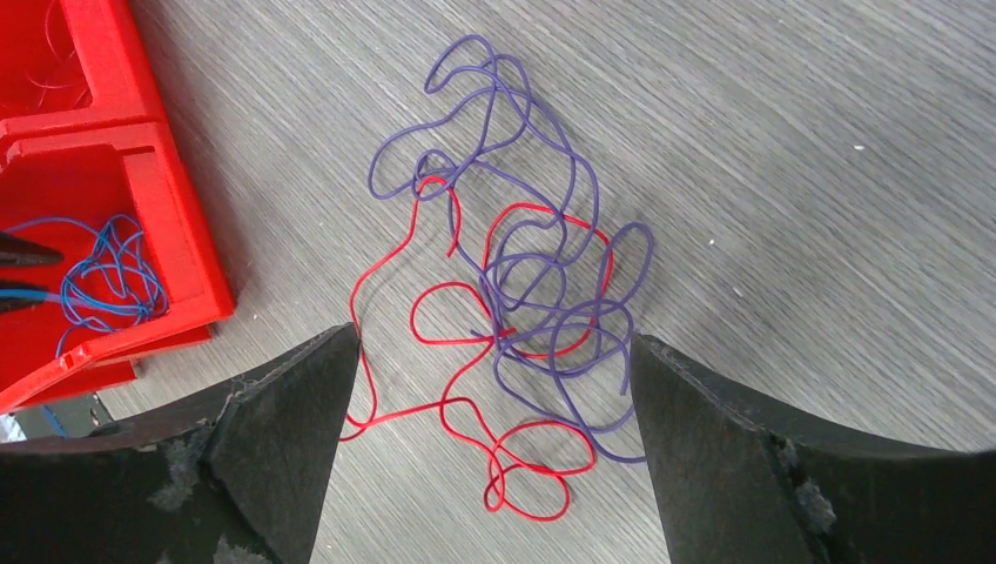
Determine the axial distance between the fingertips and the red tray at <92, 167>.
151 mm.
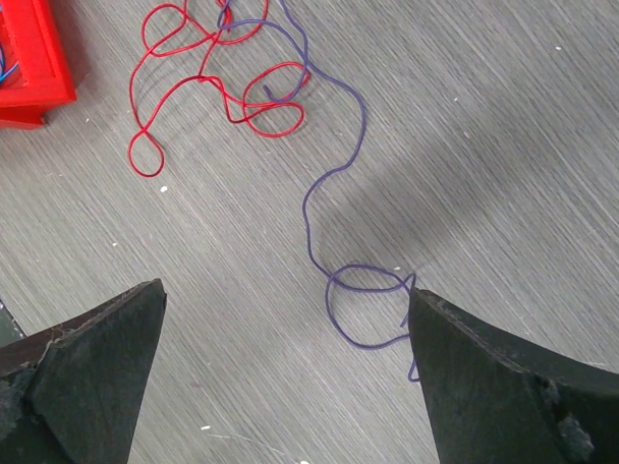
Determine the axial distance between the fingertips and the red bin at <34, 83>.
180 mm.
